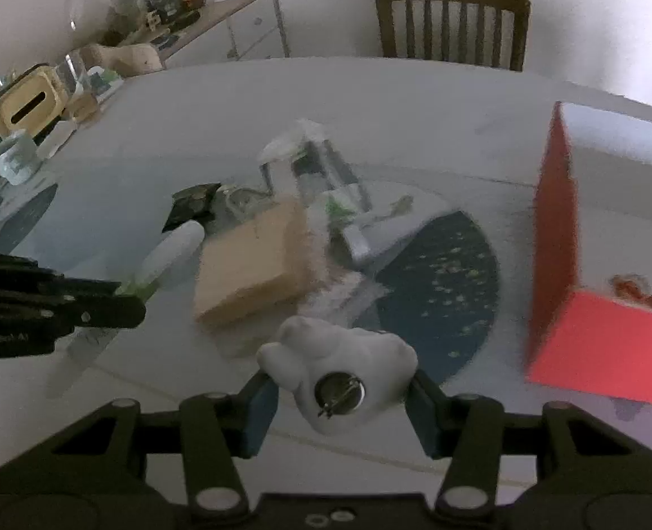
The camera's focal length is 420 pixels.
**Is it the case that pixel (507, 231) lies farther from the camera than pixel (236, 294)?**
yes

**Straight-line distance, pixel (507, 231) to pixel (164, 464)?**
34.9 cm

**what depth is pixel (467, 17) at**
104.6 cm

